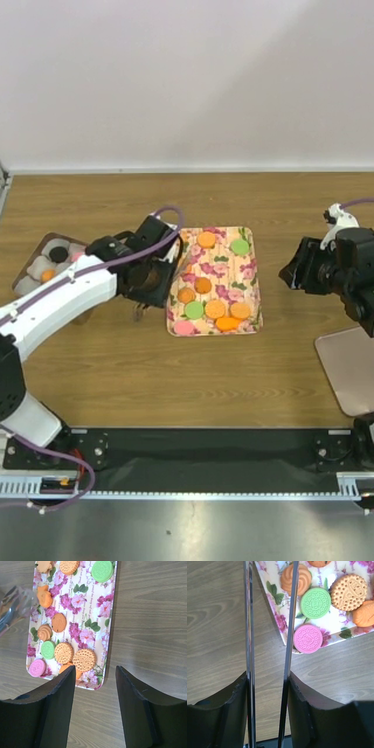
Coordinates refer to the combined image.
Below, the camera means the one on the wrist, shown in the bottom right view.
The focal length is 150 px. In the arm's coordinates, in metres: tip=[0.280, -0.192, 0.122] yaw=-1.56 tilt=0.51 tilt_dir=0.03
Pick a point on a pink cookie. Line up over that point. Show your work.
Pink cookie: pixel (307, 638)
Where the gripper would land: (269, 641)
Gap right in the image ≈ 0.060 m
Gap up in the image ≈ 0.010 m
Image right, in the arm's axes = (cos(yaw), sin(yaw)) = (cos(-1.56), sin(-1.56)) = (0.011, -1.000)
Image up, in the arm's axes = (-sin(yaw), cos(yaw)) = (1.000, 0.011)
Move = gap right × image right + gap up × image up = 0.060 × (0.011, -1.000) + 0.010 × (1.000, 0.011) = (0.011, -0.060) m
New position = tip + move = (0.280, -0.192) + (0.011, -0.060) = (0.291, -0.252) m
Length of the move = √(0.011² + (-0.060)²) = 0.061 m
Lined up to begin with (within 0.02 m)? 0.061 ≥ 0.02, so no
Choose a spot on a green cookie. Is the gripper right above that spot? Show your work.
Green cookie: pixel (315, 602)
Where the gripper would land: (269, 641)
Gap right in the image ≈ 0.068 m
Gap up in the image ≈ 0.062 m
Image right, in the arm's axes = (cos(yaw), sin(yaw)) = (cos(-1.56), sin(-1.56)) = (0.011, -1.000)
Image up, in the arm's axes = (-sin(yaw), cos(yaw)) = (1.000, 0.011)
Move = gap right × image right + gap up × image up = 0.068 × (0.011, -1.000) + 0.062 × (1.000, 0.011) = (0.063, -0.067) m
New position = tip + move = (0.280, -0.192) + (0.063, -0.067) = (0.343, -0.259) m
Length of the move = √(0.063² + (-0.067)²) = 0.092 m
Lined up (within 0.02 m)? 0.092 ≥ 0.02, so no
